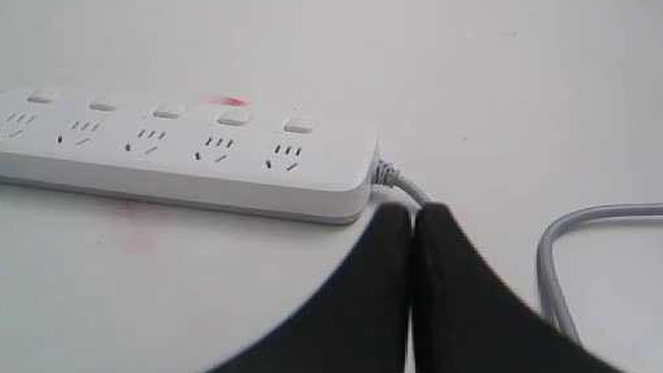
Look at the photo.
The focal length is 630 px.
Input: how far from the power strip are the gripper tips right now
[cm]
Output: 28.6 cm.
